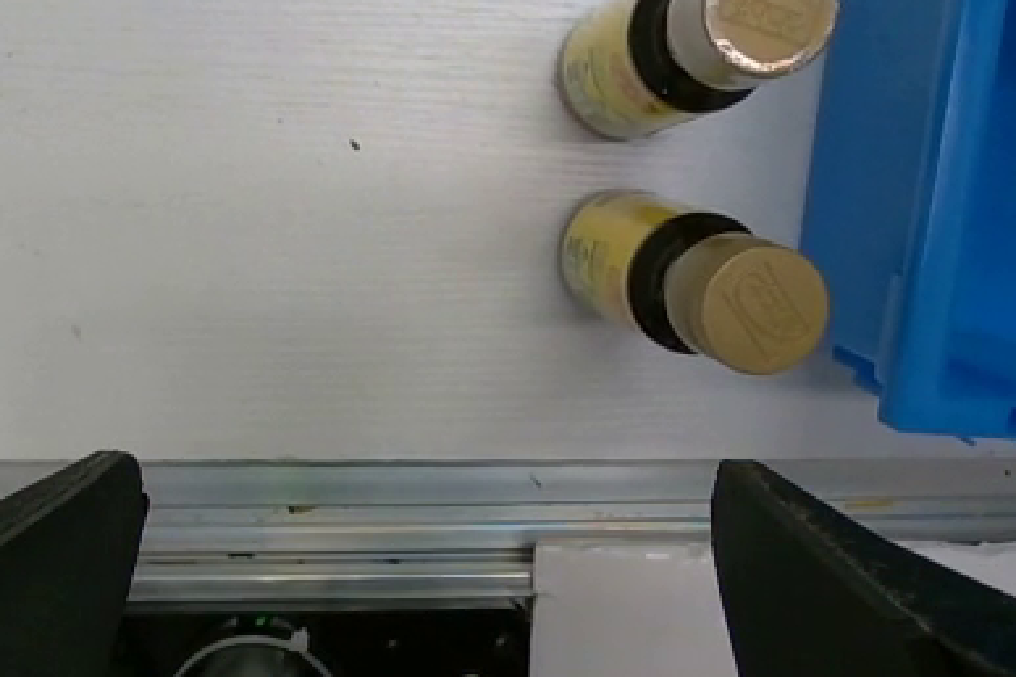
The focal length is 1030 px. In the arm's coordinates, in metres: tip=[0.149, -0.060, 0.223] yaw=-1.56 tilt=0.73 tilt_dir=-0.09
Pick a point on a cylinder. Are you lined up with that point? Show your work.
Cylinder: at (678, 274)
Where the gripper would land, going straight down: (394, 312)
Error right in the picture ≈ 0.061 m
Error up in the picture ≈ 0.022 m
Picture right, in the arm's axes = (cos(yaw), sin(yaw)) = (cos(-1.56), sin(-1.56)) = (0.011, -1.000)
Picture up, in the arm's axes = (-sin(yaw), cos(yaw)) = (1.000, 0.011)
Move = error right × picture right + error up × picture up = 0.061 × (0.011, -1.000) + 0.022 × (1.000, 0.011) = (0.023, -0.061) m
Goal = tip + move = (0.149, -0.060) + (0.023, -0.061) = (0.172, -0.121) m
Distance to move = √(0.023² + (-0.061)²) = 0.065 m
Lined up (within 0.02 m)? 0.065 ≥ 0.02, so no
